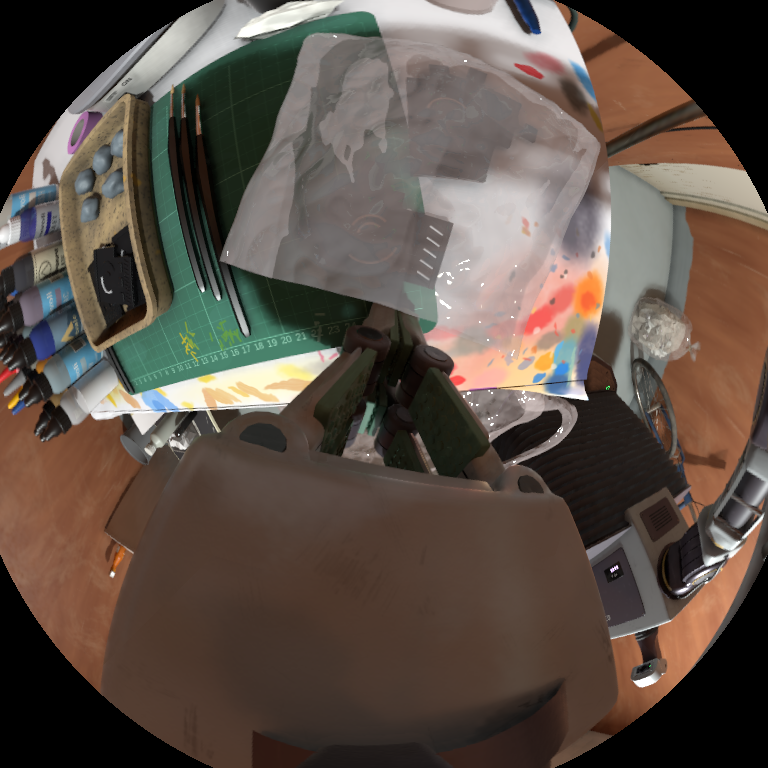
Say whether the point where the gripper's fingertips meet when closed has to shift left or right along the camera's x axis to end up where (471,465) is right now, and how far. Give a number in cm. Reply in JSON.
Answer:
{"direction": "right", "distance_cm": 2.3}

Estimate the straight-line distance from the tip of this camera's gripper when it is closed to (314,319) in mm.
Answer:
45

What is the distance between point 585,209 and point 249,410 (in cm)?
124.0

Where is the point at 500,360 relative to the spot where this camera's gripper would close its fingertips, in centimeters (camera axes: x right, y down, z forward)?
(7.6, -0.3, 2.1)

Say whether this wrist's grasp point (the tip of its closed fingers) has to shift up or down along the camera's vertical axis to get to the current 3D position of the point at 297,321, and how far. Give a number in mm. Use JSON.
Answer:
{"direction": "up", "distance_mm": 23}

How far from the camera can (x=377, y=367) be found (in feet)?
0.280

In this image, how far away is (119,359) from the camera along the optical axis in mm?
144

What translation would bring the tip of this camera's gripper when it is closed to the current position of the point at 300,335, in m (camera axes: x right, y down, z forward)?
(-0.047, -0.016, 0.011)

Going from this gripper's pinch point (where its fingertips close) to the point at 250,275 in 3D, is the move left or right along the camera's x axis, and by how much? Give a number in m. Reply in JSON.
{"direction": "left", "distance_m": 0.073}

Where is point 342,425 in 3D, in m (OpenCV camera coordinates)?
(-0.012, 0.012, 0.071)

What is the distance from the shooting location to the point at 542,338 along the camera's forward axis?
0.140m

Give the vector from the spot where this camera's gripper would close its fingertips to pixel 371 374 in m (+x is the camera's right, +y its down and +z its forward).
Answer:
(-0.003, 0.009, -0.043)

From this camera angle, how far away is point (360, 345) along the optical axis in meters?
0.079

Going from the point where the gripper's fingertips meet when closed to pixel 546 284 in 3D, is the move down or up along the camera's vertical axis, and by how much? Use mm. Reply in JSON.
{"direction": "up", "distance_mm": 47}

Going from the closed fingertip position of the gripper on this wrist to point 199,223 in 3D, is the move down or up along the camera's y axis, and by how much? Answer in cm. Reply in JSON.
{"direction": "up", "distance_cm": 7.7}

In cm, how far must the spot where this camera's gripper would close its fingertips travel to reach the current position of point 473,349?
5.9

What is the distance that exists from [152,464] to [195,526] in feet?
6.239

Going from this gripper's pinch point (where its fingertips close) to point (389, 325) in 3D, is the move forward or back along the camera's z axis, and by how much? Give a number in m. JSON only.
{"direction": "back", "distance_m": 0.030}

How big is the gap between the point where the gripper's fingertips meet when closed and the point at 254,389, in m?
0.098

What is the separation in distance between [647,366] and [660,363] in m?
0.357
